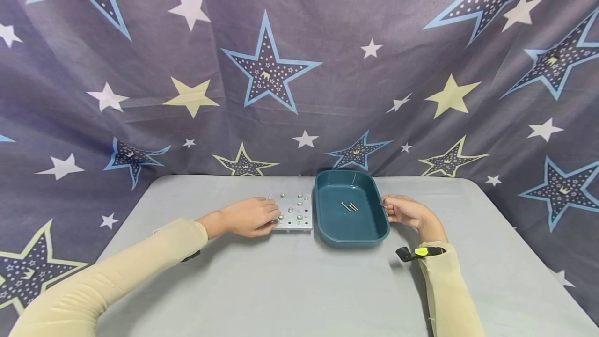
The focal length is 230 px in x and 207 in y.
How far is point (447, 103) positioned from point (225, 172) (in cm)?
63.9

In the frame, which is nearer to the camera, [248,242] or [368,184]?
[248,242]

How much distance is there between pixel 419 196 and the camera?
2.221 ft

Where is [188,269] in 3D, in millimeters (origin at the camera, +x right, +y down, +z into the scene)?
(-253, 238, 485)

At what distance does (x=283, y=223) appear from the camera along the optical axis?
539 mm

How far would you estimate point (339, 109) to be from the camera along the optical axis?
0.49 meters

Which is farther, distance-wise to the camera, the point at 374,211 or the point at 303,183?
the point at 303,183

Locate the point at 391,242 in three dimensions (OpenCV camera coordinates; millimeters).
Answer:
(207, 201, 558)

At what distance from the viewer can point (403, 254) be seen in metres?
0.46

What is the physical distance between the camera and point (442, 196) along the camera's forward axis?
2.217 ft

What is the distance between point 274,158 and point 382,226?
349 mm

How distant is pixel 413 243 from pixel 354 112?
1.240 feet

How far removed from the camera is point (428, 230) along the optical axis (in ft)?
1.58

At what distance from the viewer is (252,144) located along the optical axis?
0.59 meters

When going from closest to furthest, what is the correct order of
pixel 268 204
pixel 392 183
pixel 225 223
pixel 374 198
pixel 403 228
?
pixel 225 223 → pixel 268 204 → pixel 403 228 → pixel 374 198 → pixel 392 183

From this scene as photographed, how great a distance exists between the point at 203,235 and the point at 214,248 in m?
0.15

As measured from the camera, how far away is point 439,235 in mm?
465

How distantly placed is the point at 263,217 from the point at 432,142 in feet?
1.61

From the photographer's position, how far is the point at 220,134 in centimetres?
61.3

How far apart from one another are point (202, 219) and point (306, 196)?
265 millimetres

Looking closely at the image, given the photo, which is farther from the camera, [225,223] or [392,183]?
[392,183]

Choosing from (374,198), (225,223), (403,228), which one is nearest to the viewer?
(225,223)

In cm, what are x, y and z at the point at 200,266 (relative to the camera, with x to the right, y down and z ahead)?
(-22.8, 23.3, 48.9)
